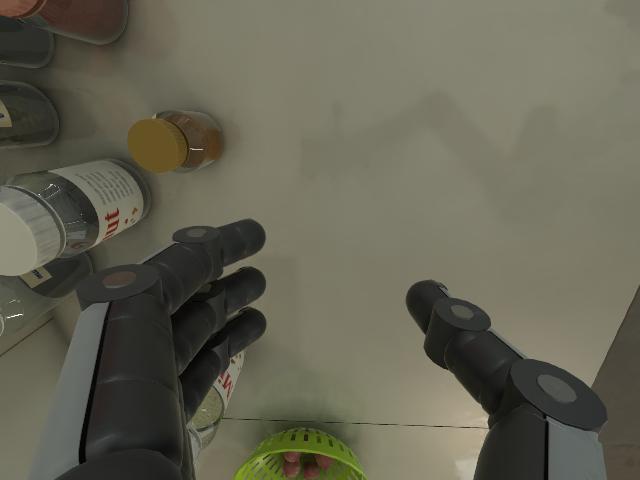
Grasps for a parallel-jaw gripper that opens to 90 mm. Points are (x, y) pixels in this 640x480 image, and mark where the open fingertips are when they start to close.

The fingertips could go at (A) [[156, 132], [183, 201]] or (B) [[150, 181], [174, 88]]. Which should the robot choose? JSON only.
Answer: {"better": "B", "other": "finger_hits_object"}

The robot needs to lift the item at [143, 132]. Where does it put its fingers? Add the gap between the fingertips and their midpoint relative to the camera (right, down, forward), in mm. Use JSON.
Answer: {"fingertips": [[161, 104], [186, 178]], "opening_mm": 60, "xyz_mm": [-122, -81, 245]}

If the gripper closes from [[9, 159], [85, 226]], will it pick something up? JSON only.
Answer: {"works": false, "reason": "misses"}

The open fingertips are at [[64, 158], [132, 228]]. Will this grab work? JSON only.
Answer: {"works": true}

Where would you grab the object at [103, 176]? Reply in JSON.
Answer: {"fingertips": [[73, 146], [138, 232]]}

